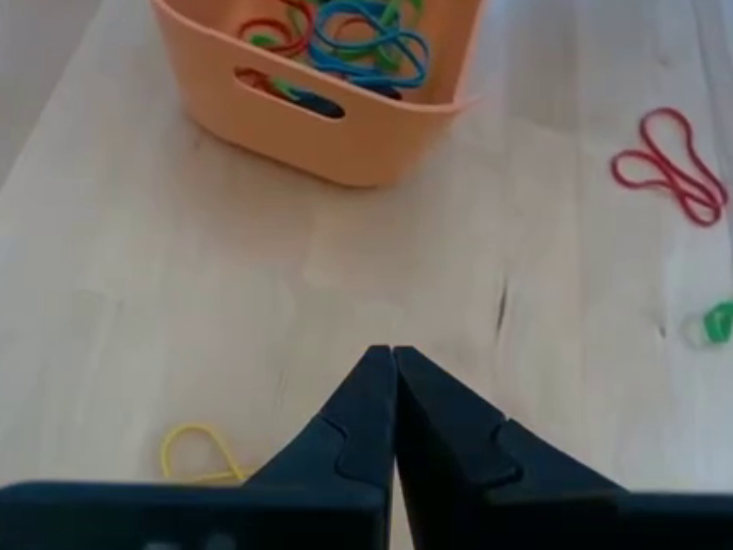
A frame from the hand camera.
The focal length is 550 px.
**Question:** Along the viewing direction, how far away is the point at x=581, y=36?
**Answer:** ~37.1 cm

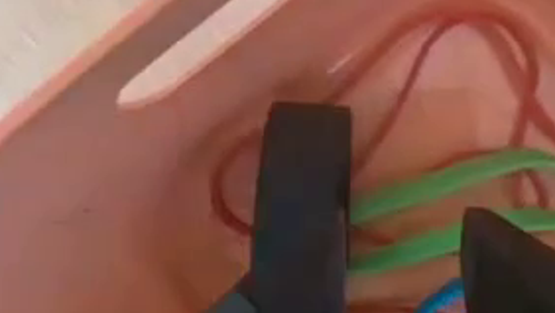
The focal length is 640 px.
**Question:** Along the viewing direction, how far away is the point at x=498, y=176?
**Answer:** ~15.7 cm

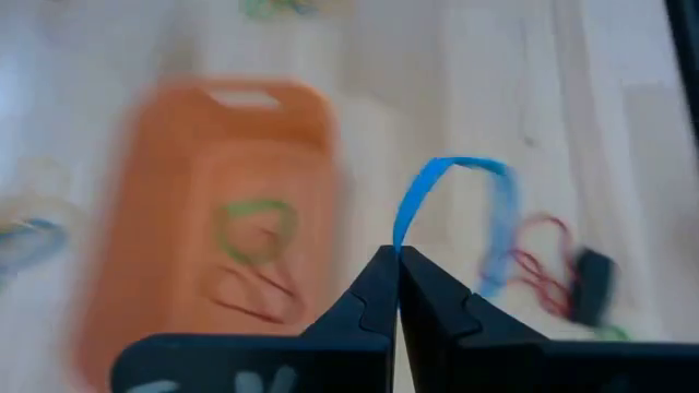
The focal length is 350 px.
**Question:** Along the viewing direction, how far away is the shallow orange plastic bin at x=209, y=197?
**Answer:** ~29.9 cm

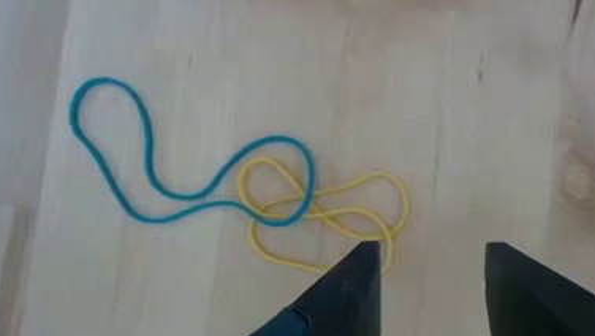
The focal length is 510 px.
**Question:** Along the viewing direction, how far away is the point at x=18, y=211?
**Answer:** ~26.7 cm

